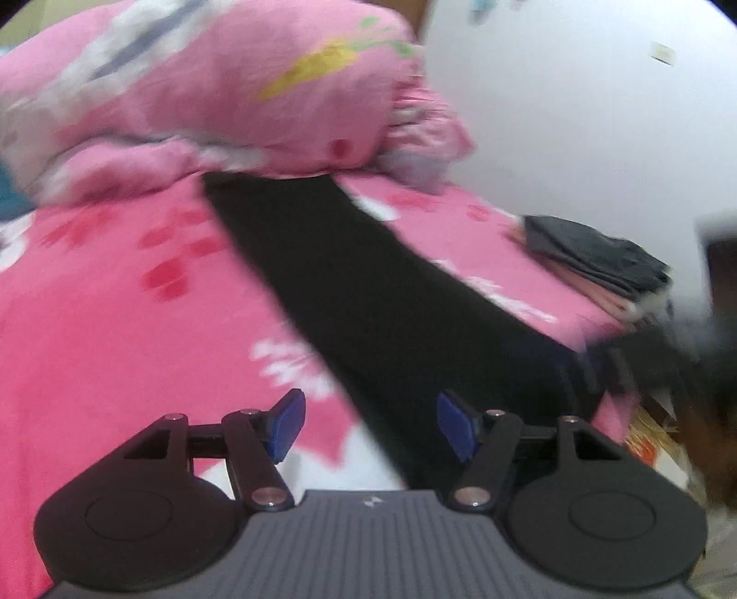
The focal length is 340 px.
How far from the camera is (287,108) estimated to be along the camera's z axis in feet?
1.686

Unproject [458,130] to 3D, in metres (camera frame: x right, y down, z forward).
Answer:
(0.218, -0.458, 0.745)

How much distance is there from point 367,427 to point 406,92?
70.9 cm

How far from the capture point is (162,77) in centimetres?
36.5

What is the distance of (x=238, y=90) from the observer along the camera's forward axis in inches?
18.03

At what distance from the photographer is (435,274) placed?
0.368 meters

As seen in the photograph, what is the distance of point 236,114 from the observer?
1.612 feet

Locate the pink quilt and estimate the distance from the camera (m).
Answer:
(221, 92), 0.448 m

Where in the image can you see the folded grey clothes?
(599,258)

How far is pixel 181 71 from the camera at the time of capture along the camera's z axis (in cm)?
38.0

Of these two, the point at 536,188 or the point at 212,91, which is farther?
the point at 536,188

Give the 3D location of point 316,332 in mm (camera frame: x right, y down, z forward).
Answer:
(-41, 13, 261)

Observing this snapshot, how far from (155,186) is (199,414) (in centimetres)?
41.6

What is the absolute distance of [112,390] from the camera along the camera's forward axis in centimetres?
17.9

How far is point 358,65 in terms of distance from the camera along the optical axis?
52.2 cm

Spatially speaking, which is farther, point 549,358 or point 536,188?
point 536,188

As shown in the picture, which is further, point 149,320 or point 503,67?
point 503,67

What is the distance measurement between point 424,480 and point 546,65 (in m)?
1.709

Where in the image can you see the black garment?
(350, 295)

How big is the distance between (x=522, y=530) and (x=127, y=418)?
0.707 ft
